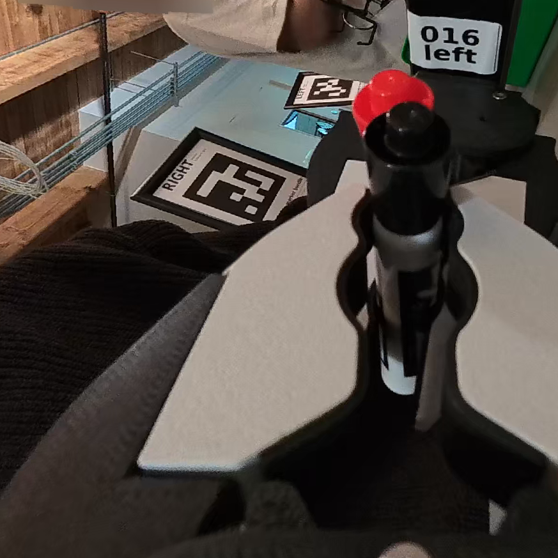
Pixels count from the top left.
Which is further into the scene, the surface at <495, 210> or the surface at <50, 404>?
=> the surface at <50, 404>
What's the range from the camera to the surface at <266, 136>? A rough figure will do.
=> 493 centimeters
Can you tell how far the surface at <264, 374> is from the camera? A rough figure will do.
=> 8 centimeters
